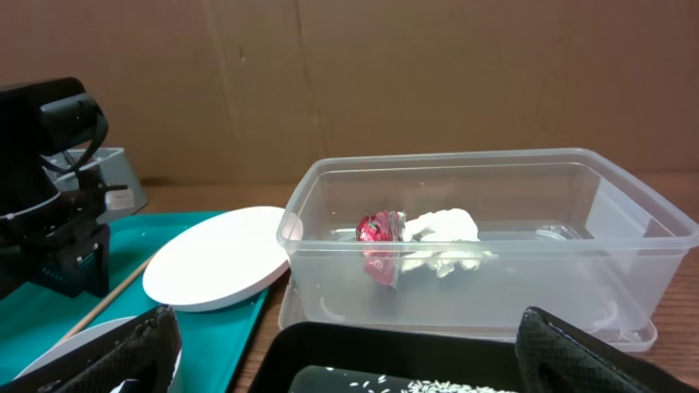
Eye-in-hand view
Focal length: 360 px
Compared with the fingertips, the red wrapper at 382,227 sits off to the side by 1.6 in right.
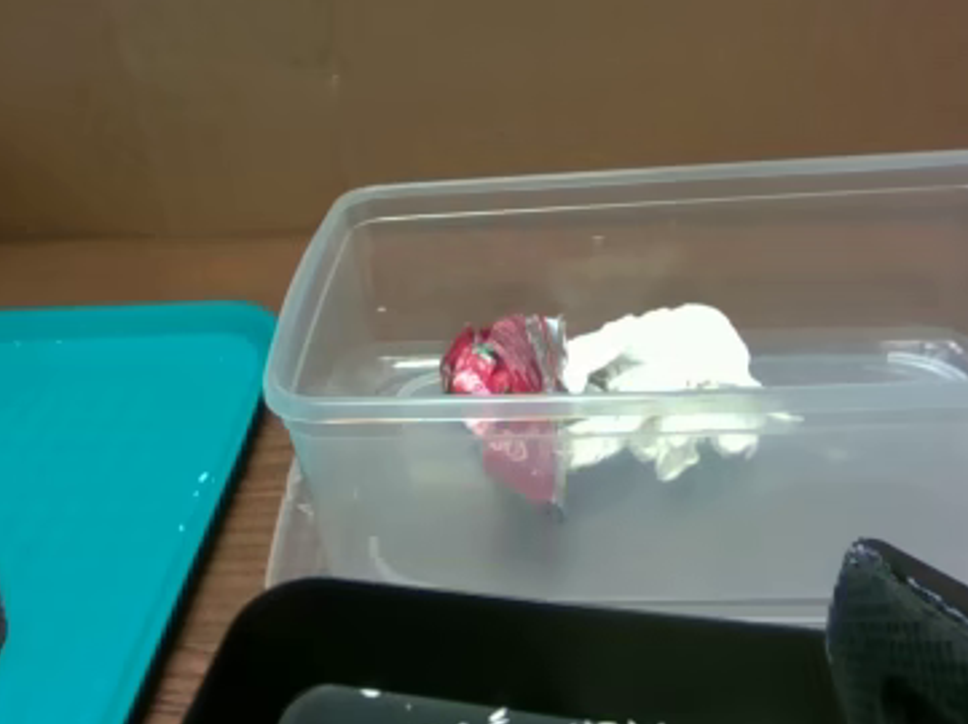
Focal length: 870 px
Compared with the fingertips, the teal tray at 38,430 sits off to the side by 7.6 in left.
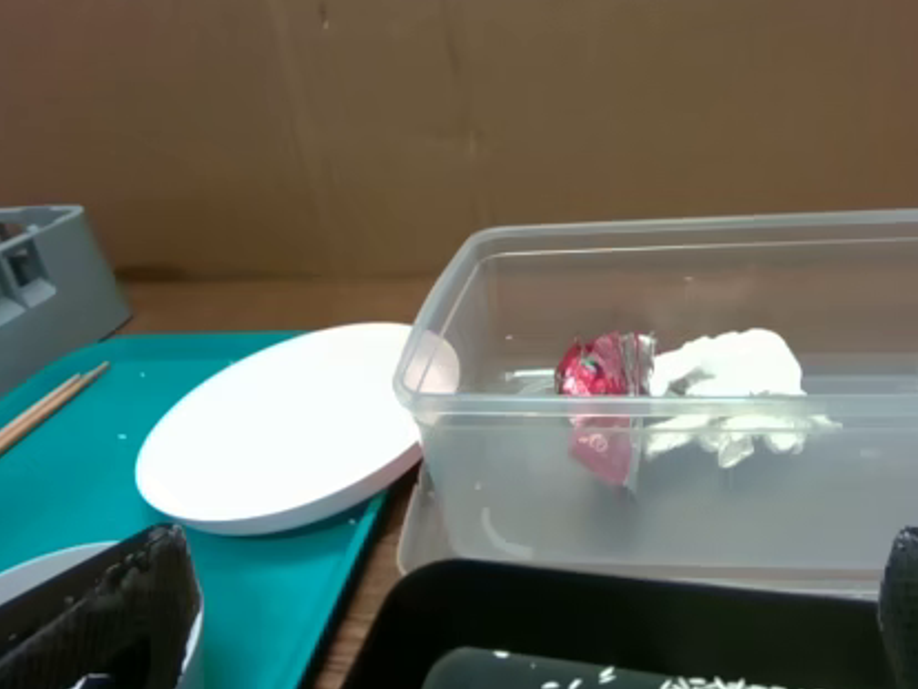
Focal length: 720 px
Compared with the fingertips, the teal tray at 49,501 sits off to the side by 10.9 in left.
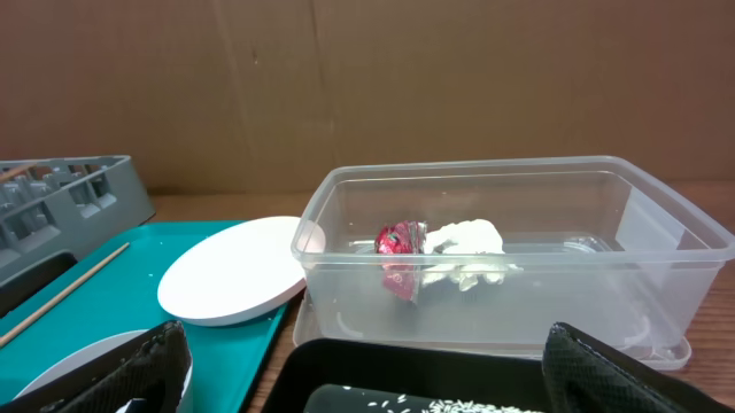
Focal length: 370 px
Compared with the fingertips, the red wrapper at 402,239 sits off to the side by 1.6 in right.
